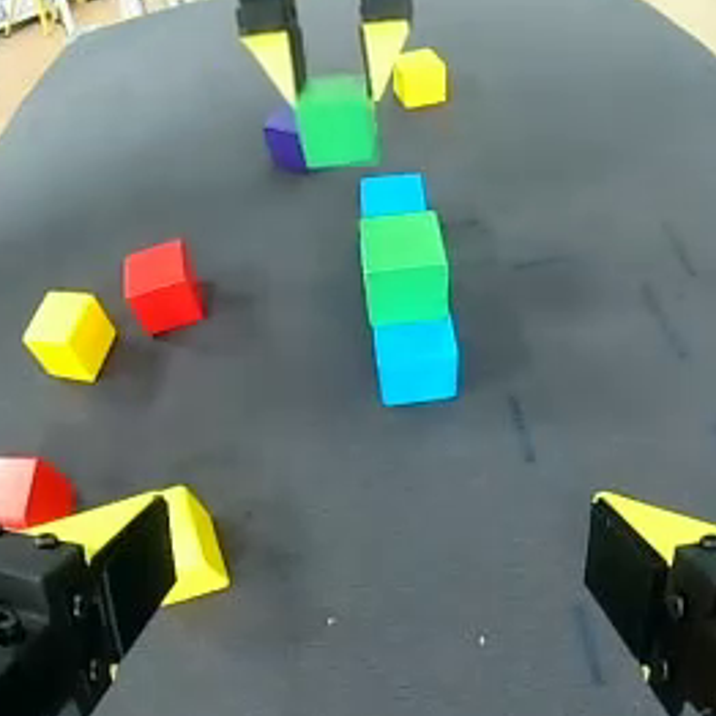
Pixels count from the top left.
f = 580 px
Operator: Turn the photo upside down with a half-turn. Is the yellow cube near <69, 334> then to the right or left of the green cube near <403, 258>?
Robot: right
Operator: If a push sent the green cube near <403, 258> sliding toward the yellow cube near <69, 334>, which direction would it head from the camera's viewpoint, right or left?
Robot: left
